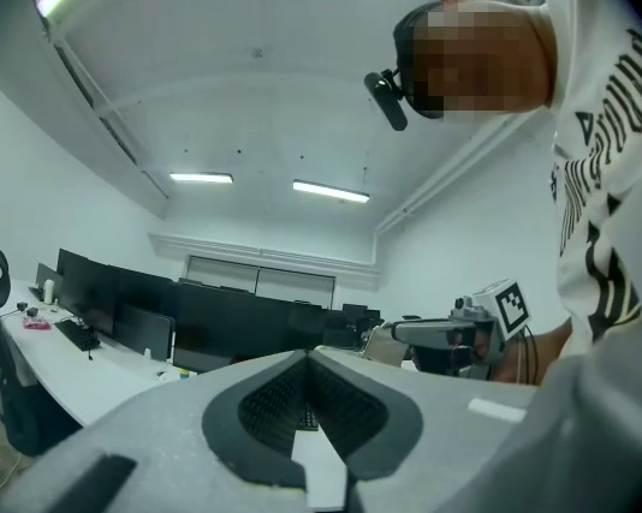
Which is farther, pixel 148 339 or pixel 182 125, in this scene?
pixel 182 125

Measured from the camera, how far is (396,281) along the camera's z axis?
3570mm

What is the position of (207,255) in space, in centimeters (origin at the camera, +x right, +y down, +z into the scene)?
(-263.8, -4.4, 376.7)

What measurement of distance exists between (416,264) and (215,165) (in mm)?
4187

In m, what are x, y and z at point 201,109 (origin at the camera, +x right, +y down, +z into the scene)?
(-1.662, -2.143, 1.881)

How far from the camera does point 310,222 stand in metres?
4.09

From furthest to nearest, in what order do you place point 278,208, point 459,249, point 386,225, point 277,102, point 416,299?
point 278,208 → point 386,225 → point 416,299 → point 459,249 → point 277,102

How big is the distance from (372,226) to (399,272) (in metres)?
1.34

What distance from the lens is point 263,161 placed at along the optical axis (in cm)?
294.8

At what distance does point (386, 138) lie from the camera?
2.31m

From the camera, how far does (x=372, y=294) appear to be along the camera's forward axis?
13.744ft

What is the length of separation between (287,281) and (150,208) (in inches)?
143.36

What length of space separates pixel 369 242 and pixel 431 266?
1.71m

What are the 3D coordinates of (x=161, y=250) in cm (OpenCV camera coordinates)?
(-383.2, -17.9, 347.2)

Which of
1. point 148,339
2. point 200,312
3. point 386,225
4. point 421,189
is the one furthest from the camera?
point 386,225

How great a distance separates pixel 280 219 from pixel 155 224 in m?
3.04

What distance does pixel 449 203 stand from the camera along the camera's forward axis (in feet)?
8.08

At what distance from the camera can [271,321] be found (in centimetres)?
68.3

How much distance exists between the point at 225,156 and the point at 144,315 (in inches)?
121.26

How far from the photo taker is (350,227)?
4.21 m

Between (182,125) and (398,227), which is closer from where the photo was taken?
(182,125)

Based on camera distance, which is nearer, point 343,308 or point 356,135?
point 356,135

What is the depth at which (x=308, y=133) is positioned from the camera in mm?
2383
